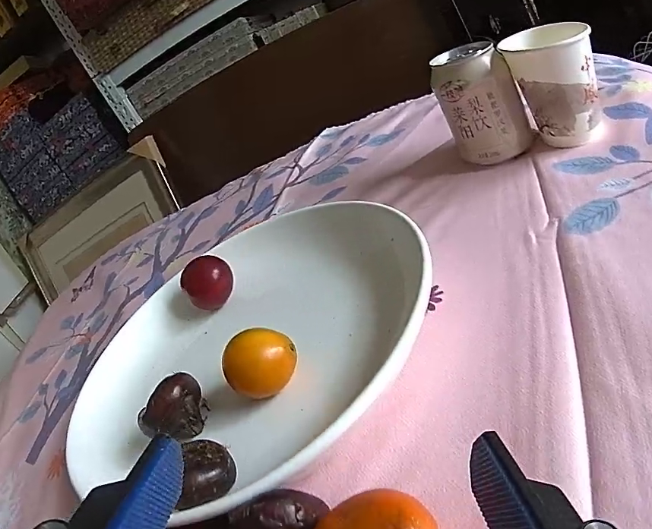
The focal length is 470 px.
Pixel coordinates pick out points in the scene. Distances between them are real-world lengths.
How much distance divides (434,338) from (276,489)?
4.44 inches

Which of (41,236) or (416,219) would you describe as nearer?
(416,219)

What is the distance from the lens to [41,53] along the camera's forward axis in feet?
4.53

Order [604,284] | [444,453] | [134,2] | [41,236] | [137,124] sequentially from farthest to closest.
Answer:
[41,236] > [137,124] > [134,2] > [604,284] > [444,453]

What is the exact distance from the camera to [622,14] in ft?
5.63

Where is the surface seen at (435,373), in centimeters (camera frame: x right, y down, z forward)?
(5.2, 5.1, 21.1)

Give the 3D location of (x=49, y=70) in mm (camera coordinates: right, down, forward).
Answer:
(-1028, -759, 1431)

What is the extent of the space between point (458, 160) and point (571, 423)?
0.27 m

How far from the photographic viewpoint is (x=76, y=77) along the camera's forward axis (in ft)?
4.24

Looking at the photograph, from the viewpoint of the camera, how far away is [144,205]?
1.24 m

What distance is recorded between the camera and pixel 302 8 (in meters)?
1.16

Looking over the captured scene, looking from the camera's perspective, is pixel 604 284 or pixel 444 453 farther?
pixel 604 284

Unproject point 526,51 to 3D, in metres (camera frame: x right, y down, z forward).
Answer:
(0.134, -0.148, 0.276)

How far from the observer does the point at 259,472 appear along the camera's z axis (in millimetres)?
199

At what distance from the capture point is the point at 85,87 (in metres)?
1.24

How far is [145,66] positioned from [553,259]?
1249mm

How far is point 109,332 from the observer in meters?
0.45

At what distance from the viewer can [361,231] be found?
12.22 inches

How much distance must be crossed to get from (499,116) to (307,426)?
25.8 cm

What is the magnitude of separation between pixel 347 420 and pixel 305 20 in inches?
45.19

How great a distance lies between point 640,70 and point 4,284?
170.4 cm

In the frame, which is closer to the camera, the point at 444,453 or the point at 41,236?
the point at 444,453

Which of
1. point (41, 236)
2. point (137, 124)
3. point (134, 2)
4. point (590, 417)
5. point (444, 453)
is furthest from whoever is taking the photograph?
point (41, 236)
